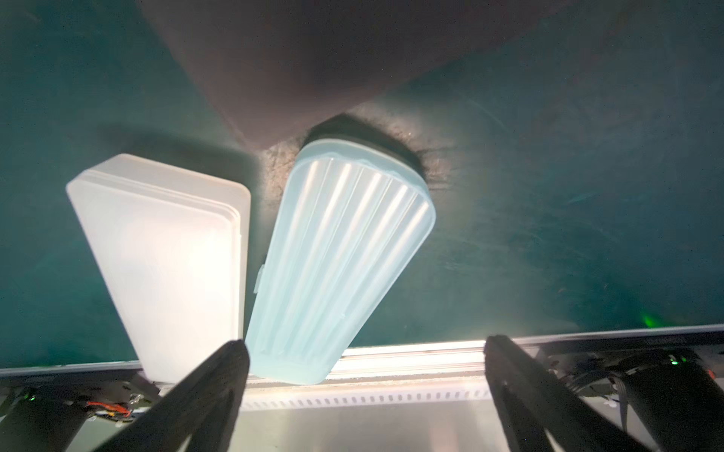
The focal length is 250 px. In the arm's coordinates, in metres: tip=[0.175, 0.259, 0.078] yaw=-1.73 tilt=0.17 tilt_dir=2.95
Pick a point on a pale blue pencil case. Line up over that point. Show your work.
Pale blue pencil case: pixel (340, 255)
Spot straight below the gripper: (363, 254)
Error right in the image ≈ -0.013 m
Error up in the image ≈ -0.001 m
Image right, in the arm's axes = (cos(yaw), sin(yaw)) = (cos(-1.73), sin(-1.73)) = (-0.159, -0.987)
Image up, in the arm's axes = (-sin(yaw), cos(yaw)) = (0.987, -0.159)
Move = error right * image right + error up * image up = -0.013 * (-0.159, -0.987) + (-0.001) * (0.987, -0.159) = (0.001, 0.013) m
Target = tip + move = (0.175, 0.259) + (0.001, 0.013) = (0.176, 0.272) m
Length of the move = sqrt(0.001^2 + 0.013^2) = 0.013 m
Lined up to begin with (within 0.02 m)? 0.013 < 0.02, so yes
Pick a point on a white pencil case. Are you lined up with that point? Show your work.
White pencil case: pixel (164, 251)
Spot straight below the gripper: (363, 254)
Error right in the image ≈ -0.103 m
Error up in the image ≈ 0.006 m
Image right, in the arm's axes = (cos(yaw), sin(yaw)) = (cos(-1.73), sin(-1.73)) = (-0.159, -0.987)
Image up, in the arm's axes = (-sin(yaw), cos(yaw)) = (0.987, -0.159)
Move = error right * image right + error up * image up = -0.103 * (-0.159, -0.987) + 0.006 * (0.987, -0.159) = (0.022, 0.101) m
Target = tip + move = (0.175, 0.259) + (0.022, 0.101) = (0.197, 0.360) m
Length of the move = sqrt(0.022^2 + 0.101^2) = 0.103 m
Lined up (within 0.02 m)? 0.103 >= 0.02, so no
